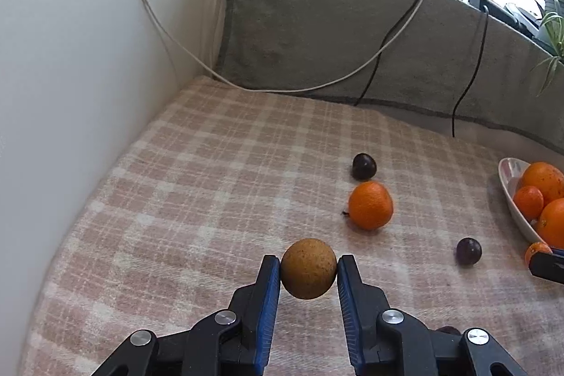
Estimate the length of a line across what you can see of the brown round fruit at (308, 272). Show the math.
True span ≈ 2.7 cm
Opposite edges: (308, 238), (308, 299)
Span in pixels = 299 - 238 = 61 px
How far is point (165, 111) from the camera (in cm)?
28.3
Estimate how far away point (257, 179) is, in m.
0.241
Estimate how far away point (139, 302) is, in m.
0.141
